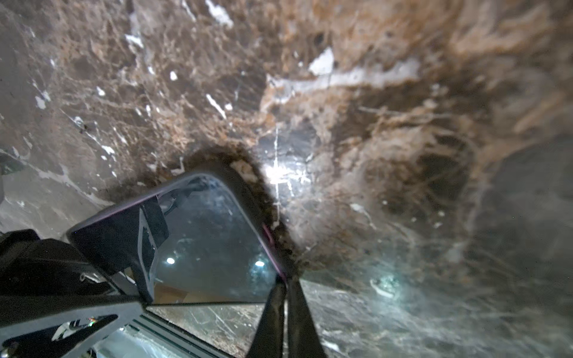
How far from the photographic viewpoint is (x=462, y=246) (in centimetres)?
6.4

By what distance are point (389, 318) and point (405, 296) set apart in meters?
0.02

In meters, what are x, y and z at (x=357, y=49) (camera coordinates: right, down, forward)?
(0.019, -0.031, 0.052)

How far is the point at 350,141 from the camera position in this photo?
0.06 meters

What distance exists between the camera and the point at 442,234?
2.55 inches

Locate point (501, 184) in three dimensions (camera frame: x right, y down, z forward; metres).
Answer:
(0.057, 0.002, 0.053)

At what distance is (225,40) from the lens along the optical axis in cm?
6.4

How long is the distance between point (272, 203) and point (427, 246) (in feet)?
0.19

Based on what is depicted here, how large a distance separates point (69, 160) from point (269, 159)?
0.533ft

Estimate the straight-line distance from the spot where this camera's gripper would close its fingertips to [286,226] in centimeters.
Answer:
3.0

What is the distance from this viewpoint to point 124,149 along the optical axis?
112 millimetres

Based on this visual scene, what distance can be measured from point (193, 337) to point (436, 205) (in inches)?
10.08

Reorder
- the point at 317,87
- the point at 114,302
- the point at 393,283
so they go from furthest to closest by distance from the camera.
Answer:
the point at 114,302
the point at 393,283
the point at 317,87

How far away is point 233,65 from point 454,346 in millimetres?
134

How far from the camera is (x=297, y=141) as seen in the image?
0.230ft

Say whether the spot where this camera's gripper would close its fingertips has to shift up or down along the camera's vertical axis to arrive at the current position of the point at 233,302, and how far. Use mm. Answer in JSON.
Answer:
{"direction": "down", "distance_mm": 27}

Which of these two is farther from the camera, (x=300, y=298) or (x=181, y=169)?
(x=181, y=169)

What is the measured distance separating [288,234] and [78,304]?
0.482 feet

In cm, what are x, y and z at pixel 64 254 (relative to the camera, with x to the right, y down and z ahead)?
(-16.6, 5.4, 15.0)

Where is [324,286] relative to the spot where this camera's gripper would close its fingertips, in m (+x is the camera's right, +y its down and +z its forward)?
(0.019, -0.001, 0.003)

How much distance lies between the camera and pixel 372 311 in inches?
3.65

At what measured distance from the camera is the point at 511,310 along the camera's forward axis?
6.7cm

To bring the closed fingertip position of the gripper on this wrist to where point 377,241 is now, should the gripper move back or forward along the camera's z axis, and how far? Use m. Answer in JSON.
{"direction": "back", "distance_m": 0.019}

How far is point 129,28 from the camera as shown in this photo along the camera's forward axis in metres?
0.08

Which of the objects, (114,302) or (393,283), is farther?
(114,302)

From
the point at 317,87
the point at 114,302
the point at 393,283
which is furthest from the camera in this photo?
the point at 114,302

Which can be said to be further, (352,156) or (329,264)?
(329,264)
